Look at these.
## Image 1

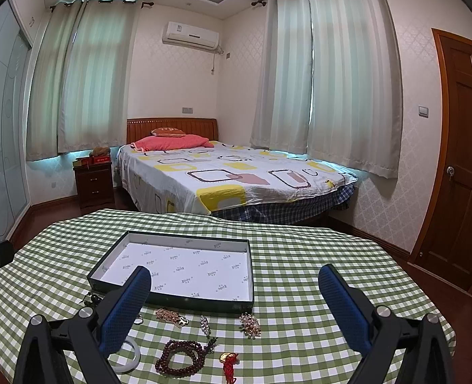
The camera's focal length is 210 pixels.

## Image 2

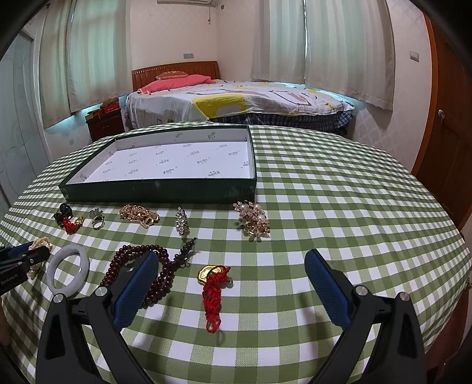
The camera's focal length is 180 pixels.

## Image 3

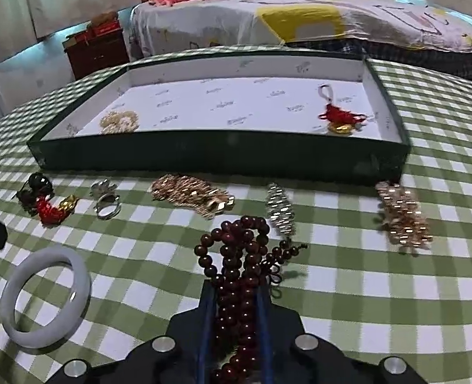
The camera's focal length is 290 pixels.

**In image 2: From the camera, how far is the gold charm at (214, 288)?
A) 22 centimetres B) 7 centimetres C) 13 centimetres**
C

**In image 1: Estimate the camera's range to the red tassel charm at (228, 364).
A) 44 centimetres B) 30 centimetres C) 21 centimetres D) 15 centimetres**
C

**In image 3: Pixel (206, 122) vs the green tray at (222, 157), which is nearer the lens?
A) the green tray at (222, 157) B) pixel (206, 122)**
A

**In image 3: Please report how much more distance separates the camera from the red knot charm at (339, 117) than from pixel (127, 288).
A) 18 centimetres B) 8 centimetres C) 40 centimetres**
B

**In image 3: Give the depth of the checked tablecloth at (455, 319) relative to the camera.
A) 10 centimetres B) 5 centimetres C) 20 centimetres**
A

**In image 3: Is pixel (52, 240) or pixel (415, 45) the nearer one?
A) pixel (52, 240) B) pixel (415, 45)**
A

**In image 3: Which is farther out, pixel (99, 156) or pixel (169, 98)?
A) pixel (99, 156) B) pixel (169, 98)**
B

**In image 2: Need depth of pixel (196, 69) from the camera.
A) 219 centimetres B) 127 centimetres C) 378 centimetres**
A

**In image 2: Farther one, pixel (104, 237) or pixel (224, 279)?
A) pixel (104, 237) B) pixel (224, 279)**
A

